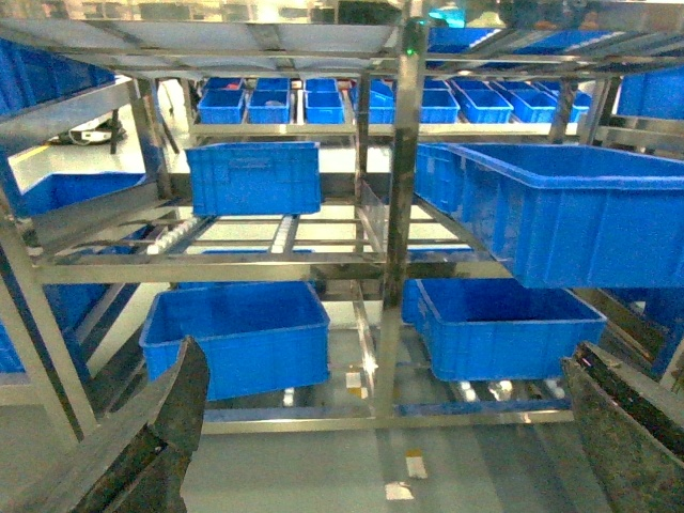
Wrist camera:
### From this vantage point, how far off is the surface at (378, 405)?
Options: 38.4in | 131.5in | 20.8in | 71.1in
38.4in

### From this vantage point, how far off is the surface at (175, 174)?
Options: 52.9in | 146.5in | 74.3in | 104.3in
52.9in

### From this vantage point, how far off is the surface at (431, 321)?
Options: 44.6in | 22.0in | 5.4in | 10.9in
44.6in

### From this vantage point, how far off is the surface at (185, 227)?
Options: 38.4in | 22.0in
38.4in

### From this vantage point, how far off is the surface at (374, 465)?
Options: 216.0in | 461.8in | 101.0in | 47.3in
47.3in

### From this vantage point, how far off is the surface at (283, 43)?
Options: 66.3in | 13.7in | 30.2in | 6.3in
30.2in

### In this picture, how far from the camera is the surface at (621, 336)?
Options: 91.5in | 50.4in
50.4in

